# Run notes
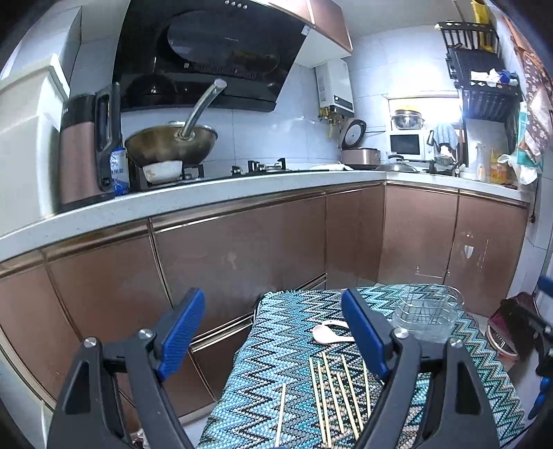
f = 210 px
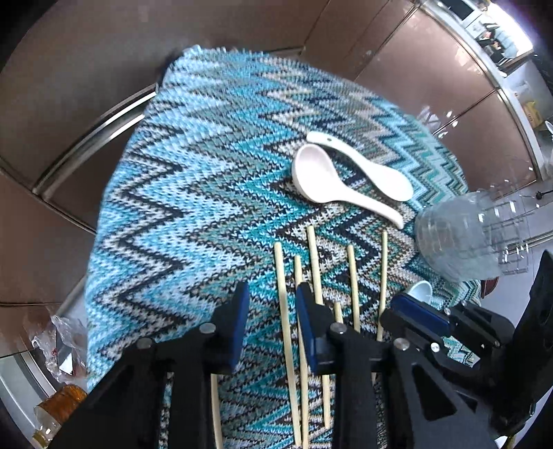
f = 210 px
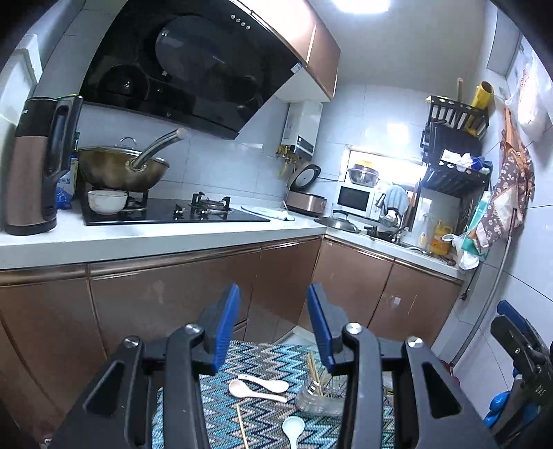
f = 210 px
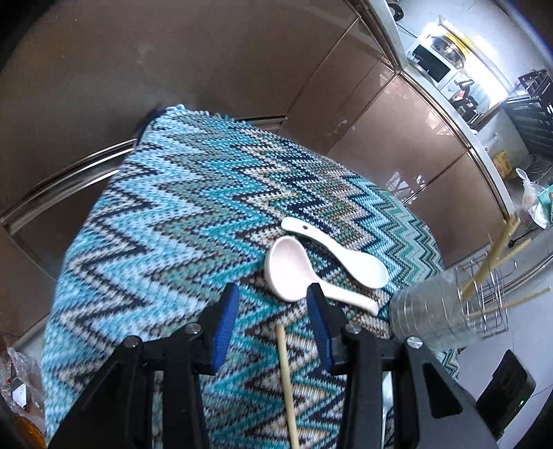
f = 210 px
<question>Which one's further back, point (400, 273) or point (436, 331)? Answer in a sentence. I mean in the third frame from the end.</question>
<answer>Point (400, 273) lies farther out.</answer>
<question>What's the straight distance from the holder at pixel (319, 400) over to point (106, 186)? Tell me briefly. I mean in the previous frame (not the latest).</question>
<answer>0.754 metres</answer>
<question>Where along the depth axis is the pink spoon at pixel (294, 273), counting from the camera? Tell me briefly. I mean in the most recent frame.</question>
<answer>Looks like 0.167 metres.</answer>
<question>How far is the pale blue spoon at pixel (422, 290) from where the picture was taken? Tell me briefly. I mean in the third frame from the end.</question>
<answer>0.171 metres.</answer>
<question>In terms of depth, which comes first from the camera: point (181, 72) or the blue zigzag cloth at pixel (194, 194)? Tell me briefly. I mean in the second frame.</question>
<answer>Looks like the blue zigzag cloth at pixel (194, 194).</answer>
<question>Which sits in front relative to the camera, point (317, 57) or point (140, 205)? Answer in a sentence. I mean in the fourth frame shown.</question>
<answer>The nearer one is point (140, 205).</answer>
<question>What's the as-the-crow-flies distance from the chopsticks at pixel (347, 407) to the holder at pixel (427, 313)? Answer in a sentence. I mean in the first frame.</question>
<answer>It's about 0.220 metres.</answer>
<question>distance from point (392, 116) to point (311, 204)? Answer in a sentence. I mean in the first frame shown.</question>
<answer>My estimate is 1.372 metres.</answer>
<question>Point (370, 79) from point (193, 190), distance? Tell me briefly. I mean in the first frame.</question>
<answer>About 1.864 metres apart.</answer>
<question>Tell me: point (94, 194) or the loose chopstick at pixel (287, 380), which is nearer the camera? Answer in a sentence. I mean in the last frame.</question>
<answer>The loose chopstick at pixel (287, 380) is in front.</answer>
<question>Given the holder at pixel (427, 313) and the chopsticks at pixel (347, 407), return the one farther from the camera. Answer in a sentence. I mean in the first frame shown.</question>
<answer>The holder is deeper.</answer>
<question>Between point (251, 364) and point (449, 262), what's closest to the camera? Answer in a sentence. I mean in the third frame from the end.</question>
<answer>Pretty sure it's point (251, 364).</answer>
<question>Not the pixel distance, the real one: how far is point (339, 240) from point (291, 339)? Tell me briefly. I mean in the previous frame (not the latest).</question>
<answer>approx 0.746 metres</answer>
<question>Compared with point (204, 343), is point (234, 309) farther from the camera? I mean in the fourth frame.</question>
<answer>Yes</answer>
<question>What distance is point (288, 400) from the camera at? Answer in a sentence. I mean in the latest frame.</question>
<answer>I'd estimate 0.118 metres.</answer>
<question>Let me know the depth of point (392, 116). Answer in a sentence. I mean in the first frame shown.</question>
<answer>The camera is 1.340 metres from point (392, 116).</answer>
